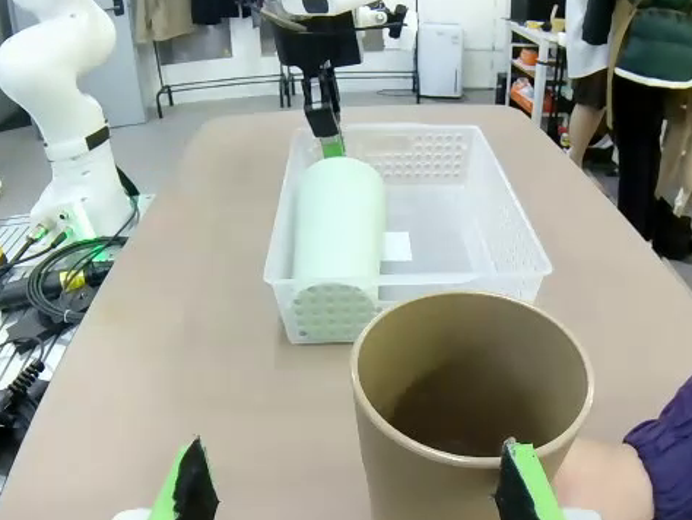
Q1. Looking at this photo, what's the depth of the tan cup at (469, 437)? Answer in m. Roughly is fine. Tell me briefly.
A1. Roughly 0.2 m.

Q2. Can you tell if the surface at (666, 200) is more than 5 m away from the camera? True or false?
A2. false

Q3. What's the camera's distance to the surface at (79, 472)? Answer in m. Roughly is fine. Tell me briefly.
A3. Roughly 0.3 m from the viewpoint.

Q4. Of the surface at (441, 34) and the surface at (540, 78), which one is farther from the camera? Tell me briefly.
A4. I think the surface at (441, 34).

Q5. How far away from the viewer does the surface at (473, 320) sit? Answer in m. Roughly is fine. Tell me briefly.
A5. Estimated at 0.2 m.

Q6. Where along the depth axis is the surface at (597, 292), counting from the camera? Answer in m. Roughly is fine. Tell me briefly.
A6. The surface at (597, 292) sits about 0.5 m away.

